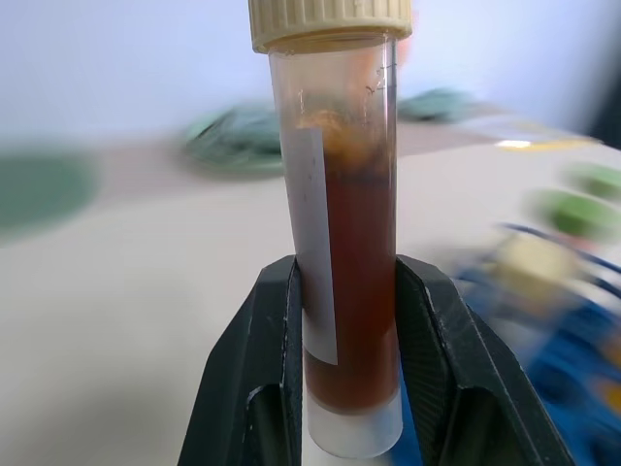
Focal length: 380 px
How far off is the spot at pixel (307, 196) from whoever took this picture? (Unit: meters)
0.084
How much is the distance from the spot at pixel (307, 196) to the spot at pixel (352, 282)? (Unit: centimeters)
2.2
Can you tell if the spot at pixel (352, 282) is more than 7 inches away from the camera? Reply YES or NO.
NO
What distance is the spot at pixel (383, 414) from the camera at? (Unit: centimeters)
10.3
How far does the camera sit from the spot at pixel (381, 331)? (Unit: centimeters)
9.3
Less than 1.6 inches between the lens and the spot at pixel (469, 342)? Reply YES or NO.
NO
